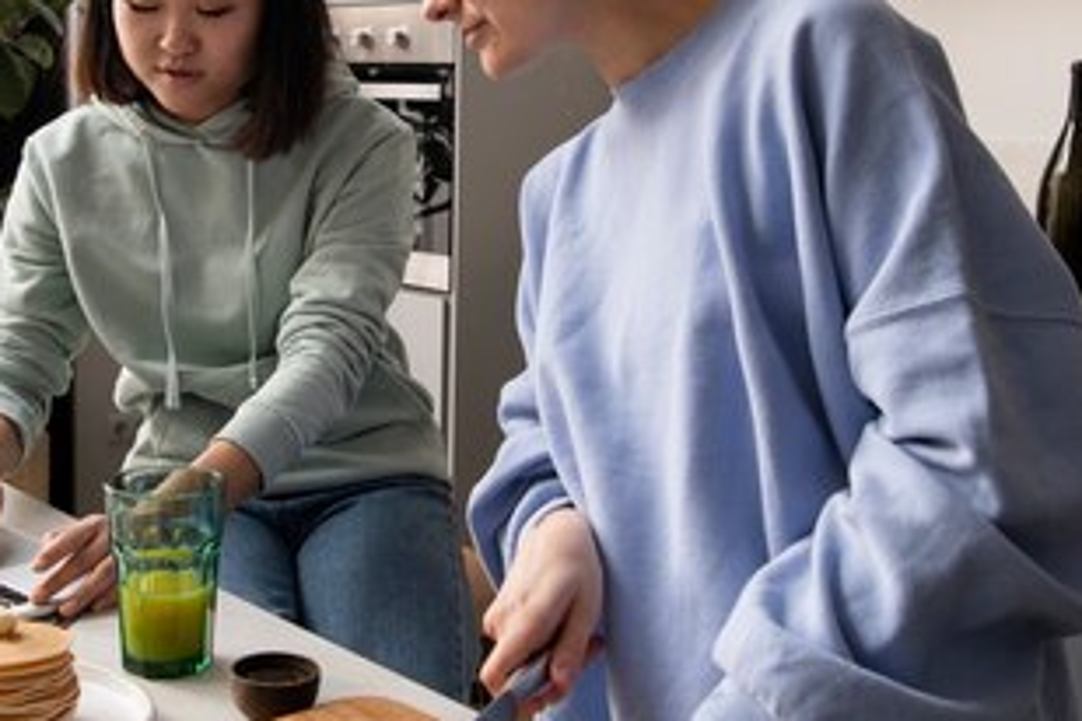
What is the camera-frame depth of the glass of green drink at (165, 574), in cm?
116.0
